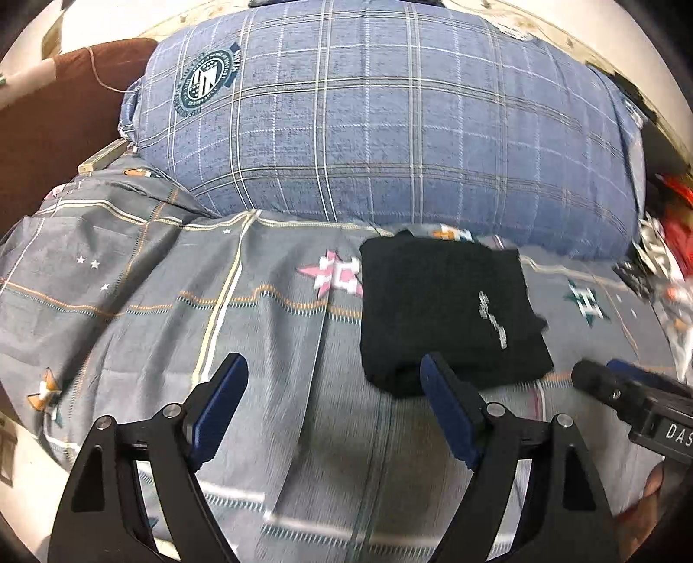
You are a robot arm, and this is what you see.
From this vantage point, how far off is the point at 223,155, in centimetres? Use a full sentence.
Seen from the camera, the point at 223,155 lies at a depth of 41.9 cm.
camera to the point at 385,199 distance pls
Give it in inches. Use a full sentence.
Looking through the camera, the point at 385,199 is about 16.9 in away.
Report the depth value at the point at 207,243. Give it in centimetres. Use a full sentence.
The point at 207,243 is at a depth of 39.2 cm.
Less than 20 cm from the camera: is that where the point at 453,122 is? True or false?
False
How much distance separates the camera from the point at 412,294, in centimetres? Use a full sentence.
The distance from the camera to the point at 412,294 is 23.0 cm.
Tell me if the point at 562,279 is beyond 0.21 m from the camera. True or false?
True
